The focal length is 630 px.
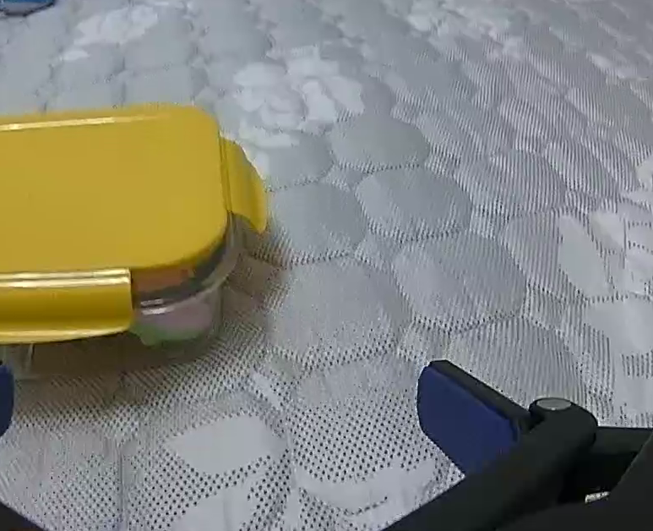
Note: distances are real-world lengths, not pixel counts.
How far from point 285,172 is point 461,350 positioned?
17.9 cm

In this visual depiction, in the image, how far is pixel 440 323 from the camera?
0.307 metres

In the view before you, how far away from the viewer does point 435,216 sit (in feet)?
1.215

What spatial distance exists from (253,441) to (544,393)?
13.2 centimetres

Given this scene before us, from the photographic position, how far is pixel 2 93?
0.525m

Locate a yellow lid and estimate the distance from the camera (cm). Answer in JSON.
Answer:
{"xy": [44, 207], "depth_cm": 26.5}

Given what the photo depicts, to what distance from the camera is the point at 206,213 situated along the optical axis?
0.267 meters

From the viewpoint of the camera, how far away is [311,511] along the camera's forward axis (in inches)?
9.17

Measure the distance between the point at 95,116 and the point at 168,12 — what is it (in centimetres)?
38.9

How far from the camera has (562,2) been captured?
2.166 feet

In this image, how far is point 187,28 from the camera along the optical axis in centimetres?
61.5

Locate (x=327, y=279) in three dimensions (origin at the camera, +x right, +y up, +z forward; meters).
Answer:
(0.001, -0.007, 0.331)

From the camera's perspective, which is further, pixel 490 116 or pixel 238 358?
pixel 490 116

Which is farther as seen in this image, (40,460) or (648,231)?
(648,231)

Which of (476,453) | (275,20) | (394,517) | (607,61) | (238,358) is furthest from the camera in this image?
(275,20)

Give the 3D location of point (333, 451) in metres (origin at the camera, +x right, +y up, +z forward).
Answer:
(0.004, -0.076, 0.253)

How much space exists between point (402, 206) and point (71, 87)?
34.0 centimetres

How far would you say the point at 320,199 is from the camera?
0.384 meters
